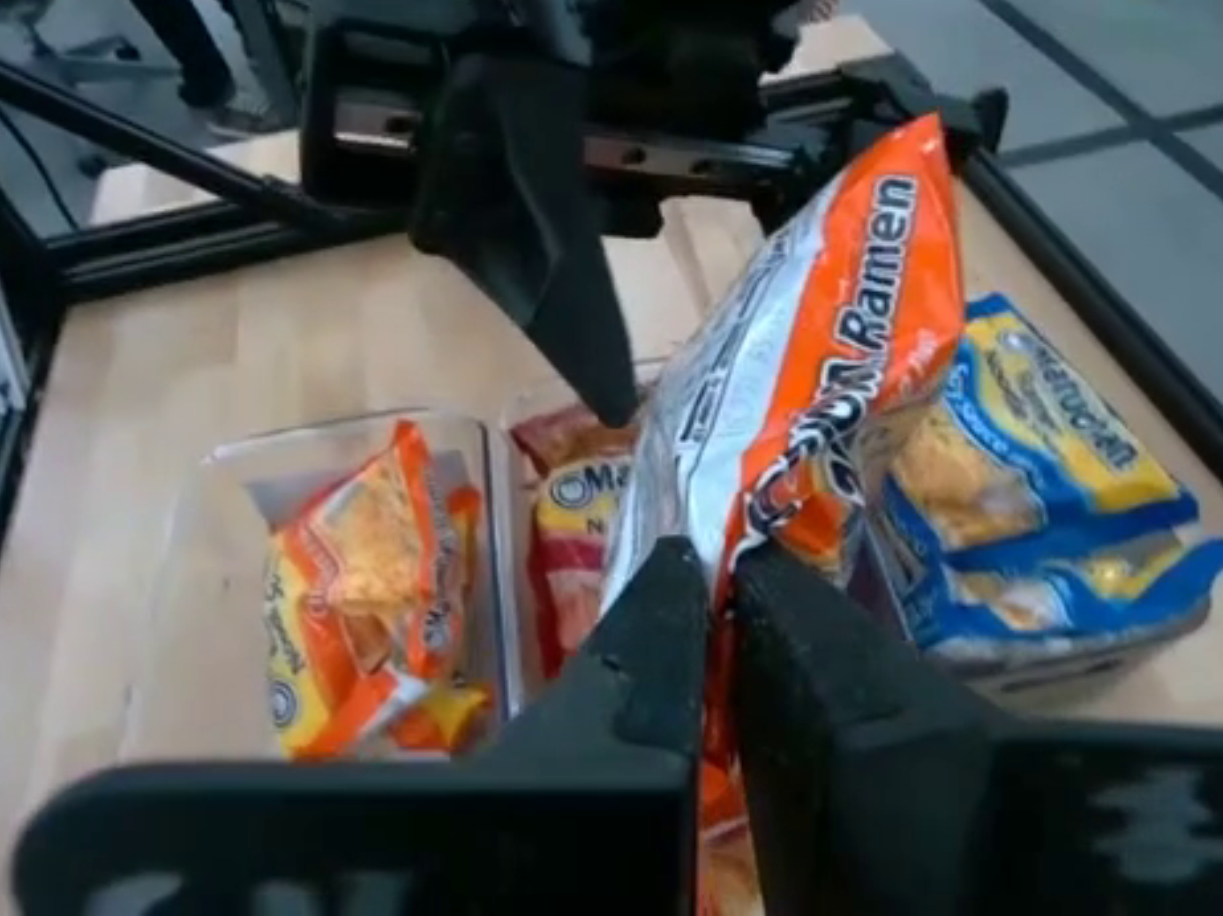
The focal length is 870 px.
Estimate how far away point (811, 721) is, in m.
0.066
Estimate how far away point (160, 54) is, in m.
2.667
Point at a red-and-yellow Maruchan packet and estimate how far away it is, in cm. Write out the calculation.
Location: (374, 549)
Edge pixels: (268, 593), (471, 587)
Span in the image = √((471 − 268)² + (593 − 587)²) = 203 px
Actual span ≈ 9.6 cm
Distance = focal length × actual span / span in the image = 870 × 9.6 / 203 = 41.1 cm
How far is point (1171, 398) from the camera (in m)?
0.512
